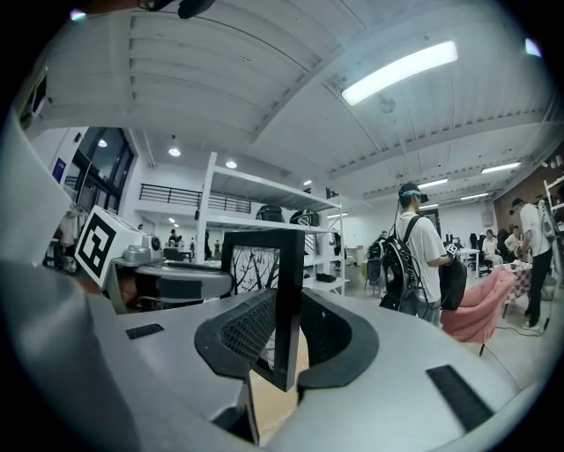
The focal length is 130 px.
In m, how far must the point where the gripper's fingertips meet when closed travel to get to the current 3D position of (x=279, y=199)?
1.741

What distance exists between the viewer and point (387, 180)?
3.200 meters

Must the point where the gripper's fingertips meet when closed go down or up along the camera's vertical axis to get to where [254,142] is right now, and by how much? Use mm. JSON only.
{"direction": "up", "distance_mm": 1298}

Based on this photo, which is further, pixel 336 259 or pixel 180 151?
pixel 180 151

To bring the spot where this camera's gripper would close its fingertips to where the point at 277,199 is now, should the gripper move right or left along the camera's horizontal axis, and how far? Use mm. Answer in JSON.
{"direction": "left", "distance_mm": 147}

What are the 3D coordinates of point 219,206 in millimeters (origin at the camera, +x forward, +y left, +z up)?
(6969, 3831, 1082)

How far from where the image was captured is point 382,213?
15.774ft

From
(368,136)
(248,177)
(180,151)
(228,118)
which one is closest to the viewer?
(248,177)

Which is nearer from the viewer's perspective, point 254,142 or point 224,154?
point 254,142

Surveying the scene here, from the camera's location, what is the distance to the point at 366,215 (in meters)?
5.359

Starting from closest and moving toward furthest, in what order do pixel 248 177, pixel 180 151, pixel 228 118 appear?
pixel 248 177
pixel 228 118
pixel 180 151

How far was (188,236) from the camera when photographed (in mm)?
6845

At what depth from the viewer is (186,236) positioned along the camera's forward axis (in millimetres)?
6796

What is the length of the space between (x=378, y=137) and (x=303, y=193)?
1733mm

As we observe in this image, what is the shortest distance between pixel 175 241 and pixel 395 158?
296.15 inches

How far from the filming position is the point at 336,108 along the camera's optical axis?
4.479 ft

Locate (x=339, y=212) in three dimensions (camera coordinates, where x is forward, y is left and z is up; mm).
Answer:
(2216, -891, 227)

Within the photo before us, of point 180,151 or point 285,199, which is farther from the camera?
point 180,151

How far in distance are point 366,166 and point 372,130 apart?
32.77 inches

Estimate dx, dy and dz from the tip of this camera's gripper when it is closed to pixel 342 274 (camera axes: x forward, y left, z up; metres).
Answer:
(1.961, -0.911, -0.774)

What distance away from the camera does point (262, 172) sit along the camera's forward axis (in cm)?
642.0

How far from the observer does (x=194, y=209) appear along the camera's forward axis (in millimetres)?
6167

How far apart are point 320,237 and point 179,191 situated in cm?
736.2

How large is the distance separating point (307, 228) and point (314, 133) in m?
1.551

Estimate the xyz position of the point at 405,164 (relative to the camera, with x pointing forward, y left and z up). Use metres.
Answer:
(2.334, -2.720, 1.407)

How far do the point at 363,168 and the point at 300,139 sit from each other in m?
1.438

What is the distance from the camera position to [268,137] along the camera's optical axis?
1.950 metres
